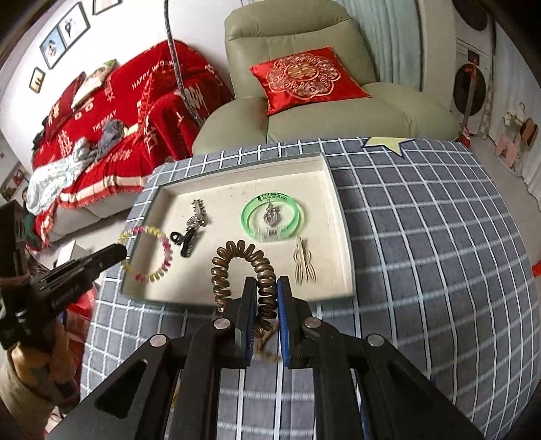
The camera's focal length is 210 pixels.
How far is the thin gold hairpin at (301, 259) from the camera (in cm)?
24.6
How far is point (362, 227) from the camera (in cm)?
24.2
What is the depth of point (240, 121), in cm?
63.4
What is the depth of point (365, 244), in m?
0.229
